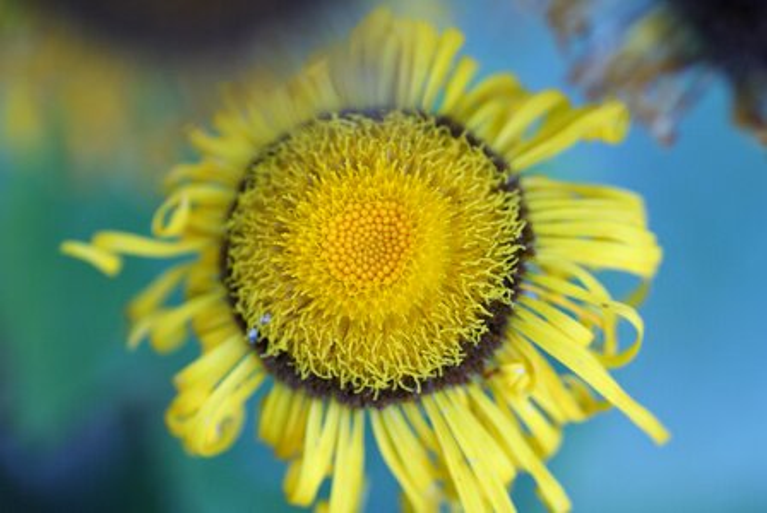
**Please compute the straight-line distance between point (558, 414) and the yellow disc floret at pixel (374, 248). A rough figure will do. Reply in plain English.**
That's roughly 3 cm.

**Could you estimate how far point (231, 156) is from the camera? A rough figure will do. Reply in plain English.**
19 cm from the camera.

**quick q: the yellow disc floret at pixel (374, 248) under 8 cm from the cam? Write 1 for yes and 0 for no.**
0

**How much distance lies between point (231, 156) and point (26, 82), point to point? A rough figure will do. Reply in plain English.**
I'd say 3 cm.

